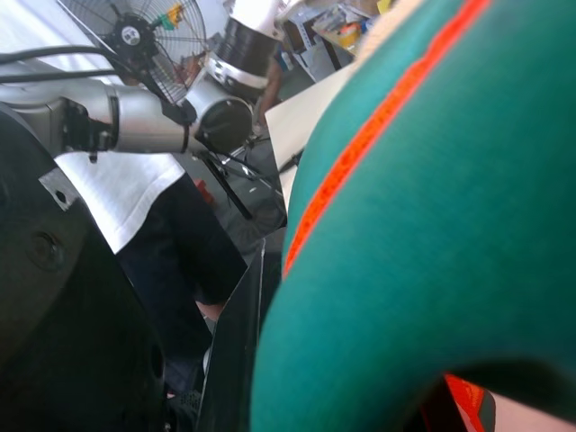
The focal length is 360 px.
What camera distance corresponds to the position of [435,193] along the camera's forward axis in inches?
1.86

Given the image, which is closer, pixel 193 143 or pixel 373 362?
pixel 373 362

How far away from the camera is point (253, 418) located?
0.059 m

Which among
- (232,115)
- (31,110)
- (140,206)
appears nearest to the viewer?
(31,110)

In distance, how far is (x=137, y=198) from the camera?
0.686 meters

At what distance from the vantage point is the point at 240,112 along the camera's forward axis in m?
0.371

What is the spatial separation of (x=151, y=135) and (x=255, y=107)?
0.112 metres

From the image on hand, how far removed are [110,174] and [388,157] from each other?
0.680 meters

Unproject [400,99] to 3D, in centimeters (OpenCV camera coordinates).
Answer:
(1.7, -1.7, 5.1)

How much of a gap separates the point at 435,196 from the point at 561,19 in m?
0.025

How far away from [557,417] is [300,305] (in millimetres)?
49

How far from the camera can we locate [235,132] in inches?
15.01

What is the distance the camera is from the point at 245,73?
0.353 metres

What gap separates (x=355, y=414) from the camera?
54mm

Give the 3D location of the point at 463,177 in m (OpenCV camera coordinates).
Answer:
(0.024, -0.005, 0.046)

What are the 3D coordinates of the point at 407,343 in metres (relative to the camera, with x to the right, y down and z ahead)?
(0.018, 0.018, 0.051)

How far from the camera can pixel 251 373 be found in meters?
0.061

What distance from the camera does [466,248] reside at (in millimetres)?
47

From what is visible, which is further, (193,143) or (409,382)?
(193,143)

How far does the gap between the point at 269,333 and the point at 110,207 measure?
2.225 feet

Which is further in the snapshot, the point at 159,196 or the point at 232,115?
the point at 159,196

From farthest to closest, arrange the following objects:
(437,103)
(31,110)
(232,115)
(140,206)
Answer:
(140,206)
(232,115)
(31,110)
(437,103)
